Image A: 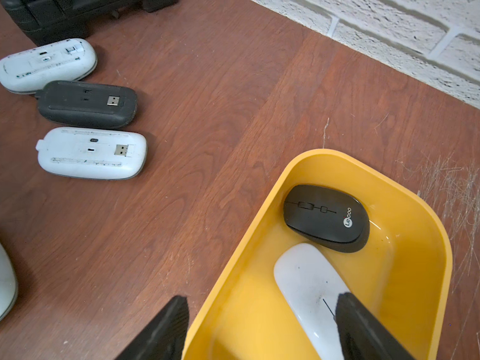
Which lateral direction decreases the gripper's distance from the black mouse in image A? Right
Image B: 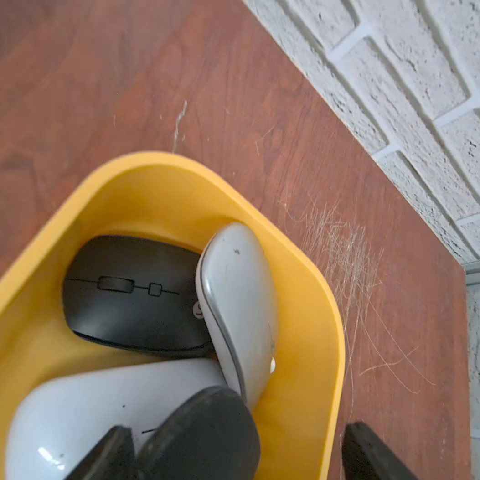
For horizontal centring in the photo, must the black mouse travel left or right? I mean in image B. Right
